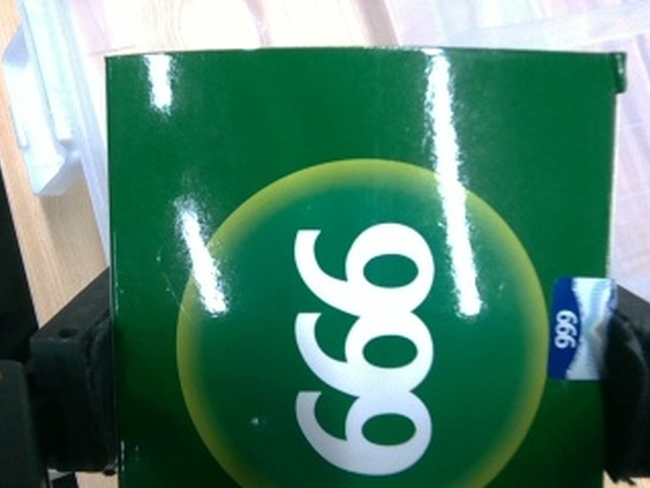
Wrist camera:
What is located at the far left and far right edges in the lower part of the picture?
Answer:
They are the black jaws of a gripper.
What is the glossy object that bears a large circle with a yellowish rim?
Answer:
It is a green box with large white numerals printed on it.
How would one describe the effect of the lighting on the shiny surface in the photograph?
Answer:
Bright, streaky glare
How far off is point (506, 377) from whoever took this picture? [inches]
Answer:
Approximately 2.8 inches
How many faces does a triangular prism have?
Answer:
Five faces
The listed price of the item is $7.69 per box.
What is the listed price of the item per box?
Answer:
$7.69 per box
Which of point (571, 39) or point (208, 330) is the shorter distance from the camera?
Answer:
Point (208, 330)
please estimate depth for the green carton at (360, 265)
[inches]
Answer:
Approximately 2.7 inches
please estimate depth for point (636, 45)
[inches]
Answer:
Approximately 13.3 inches
